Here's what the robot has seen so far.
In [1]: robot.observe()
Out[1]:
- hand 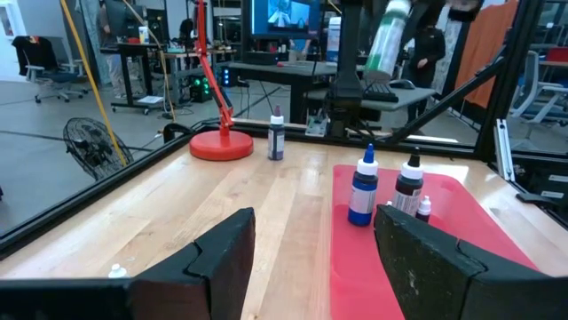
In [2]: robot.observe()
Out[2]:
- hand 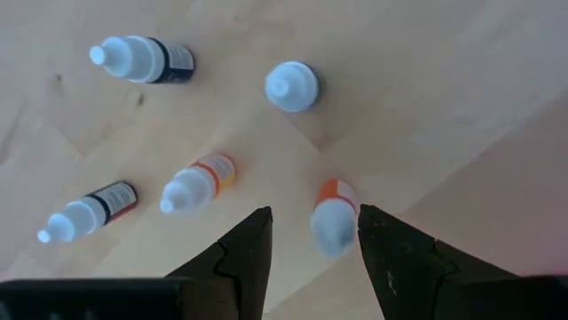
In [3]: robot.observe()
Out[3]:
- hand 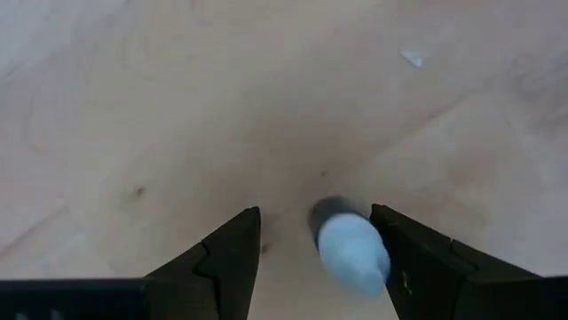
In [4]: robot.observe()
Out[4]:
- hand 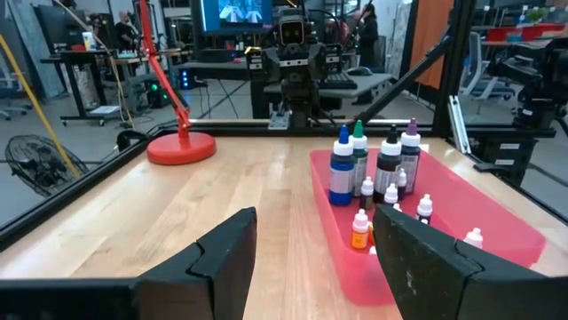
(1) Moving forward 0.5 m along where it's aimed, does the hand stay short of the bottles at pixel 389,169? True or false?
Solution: False
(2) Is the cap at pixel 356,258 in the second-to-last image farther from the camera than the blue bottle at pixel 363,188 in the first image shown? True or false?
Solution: False
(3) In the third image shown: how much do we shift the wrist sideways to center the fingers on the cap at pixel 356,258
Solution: Right by 0.008 m
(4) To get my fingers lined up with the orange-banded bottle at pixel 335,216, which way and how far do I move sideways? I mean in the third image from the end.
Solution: Right by 0.009 m
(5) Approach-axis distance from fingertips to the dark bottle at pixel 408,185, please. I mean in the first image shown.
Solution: 0.267 m
